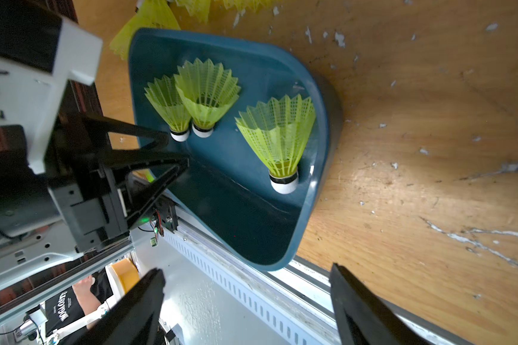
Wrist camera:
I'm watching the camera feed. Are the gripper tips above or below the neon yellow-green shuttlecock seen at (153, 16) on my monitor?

below

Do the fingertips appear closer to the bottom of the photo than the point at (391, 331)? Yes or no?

no

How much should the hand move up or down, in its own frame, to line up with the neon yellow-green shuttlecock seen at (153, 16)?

0.130 m up

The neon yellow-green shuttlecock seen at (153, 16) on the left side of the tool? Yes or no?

yes

